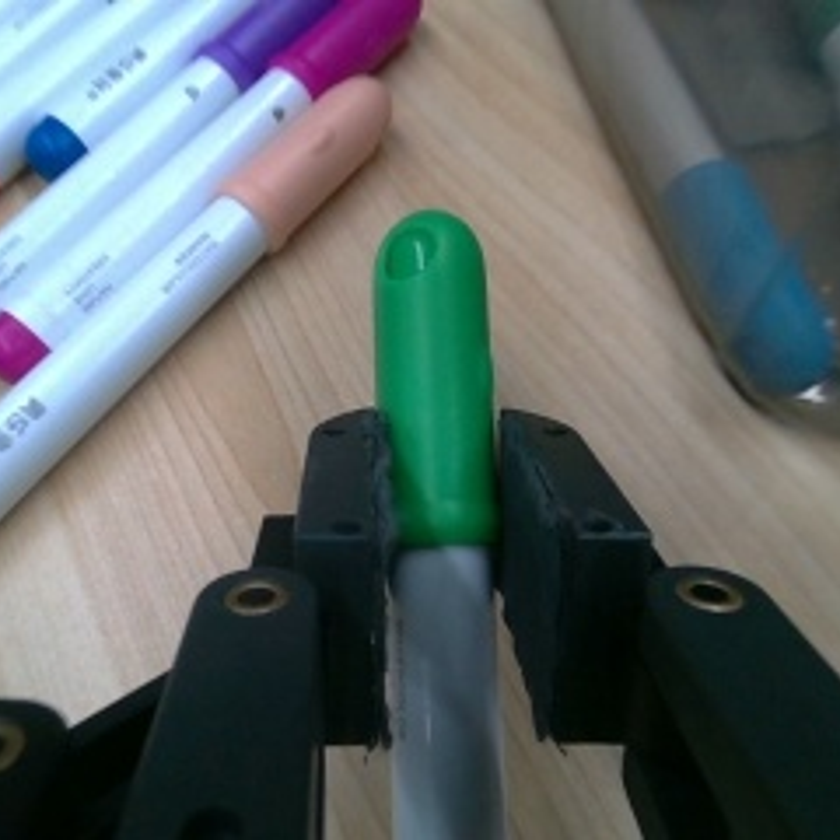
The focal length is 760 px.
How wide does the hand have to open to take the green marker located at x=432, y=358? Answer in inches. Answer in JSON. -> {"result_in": 0.6}
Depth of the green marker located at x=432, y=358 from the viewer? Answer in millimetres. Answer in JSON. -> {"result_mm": 104}
